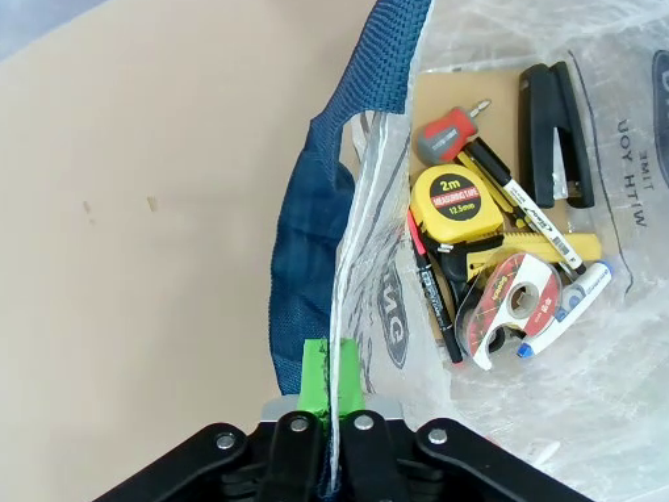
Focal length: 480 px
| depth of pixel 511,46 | 33.4 cm |
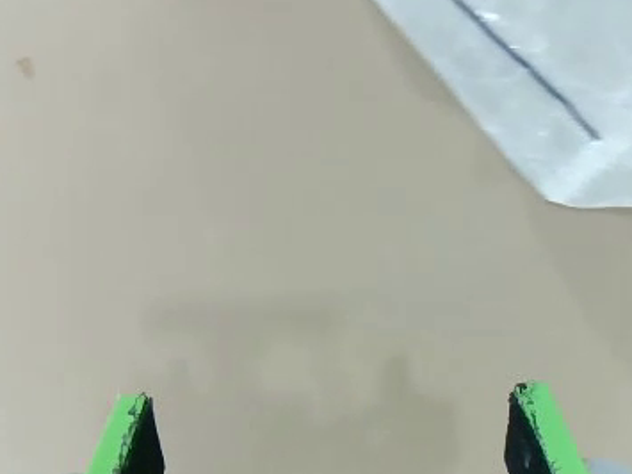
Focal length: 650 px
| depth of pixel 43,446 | 28.6 cm |
